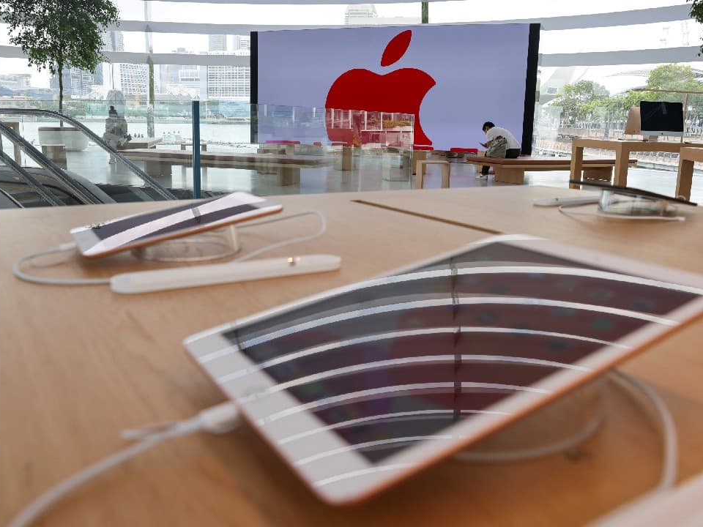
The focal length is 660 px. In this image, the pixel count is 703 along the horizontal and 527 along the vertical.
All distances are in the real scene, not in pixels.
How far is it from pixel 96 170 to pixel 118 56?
29.8ft

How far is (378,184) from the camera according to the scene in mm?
3704

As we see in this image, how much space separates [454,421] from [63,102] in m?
3.27

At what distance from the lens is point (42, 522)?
23cm

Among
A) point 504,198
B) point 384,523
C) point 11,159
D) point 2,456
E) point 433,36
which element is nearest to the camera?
point 384,523

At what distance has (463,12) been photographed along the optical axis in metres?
10.9

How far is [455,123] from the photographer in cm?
867

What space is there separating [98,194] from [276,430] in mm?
3328

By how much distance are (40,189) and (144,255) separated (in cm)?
275

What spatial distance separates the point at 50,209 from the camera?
1016 millimetres

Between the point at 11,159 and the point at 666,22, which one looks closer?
the point at 11,159

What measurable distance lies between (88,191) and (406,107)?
6247mm

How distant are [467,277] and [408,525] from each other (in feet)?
0.71

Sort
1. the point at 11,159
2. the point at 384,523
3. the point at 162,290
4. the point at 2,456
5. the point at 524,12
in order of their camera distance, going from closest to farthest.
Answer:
the point at 384,523, the point at 2,456, the point at 162,290, the point at 11,159, the point at 524,12

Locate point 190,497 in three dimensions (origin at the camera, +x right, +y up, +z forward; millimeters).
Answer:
(-60, -88, 249)

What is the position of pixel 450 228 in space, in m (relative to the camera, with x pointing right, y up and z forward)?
(0.13, 0.05, 0.87)

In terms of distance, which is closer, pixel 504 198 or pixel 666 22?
pixel 504 198

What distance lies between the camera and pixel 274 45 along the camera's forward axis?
9.50 metres

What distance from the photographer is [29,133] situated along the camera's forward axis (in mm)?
3036

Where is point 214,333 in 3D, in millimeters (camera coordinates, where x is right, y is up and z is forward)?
(-72, -37, 349)

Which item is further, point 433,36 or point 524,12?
point 524,12

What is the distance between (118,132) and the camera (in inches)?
129

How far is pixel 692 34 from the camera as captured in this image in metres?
9.54
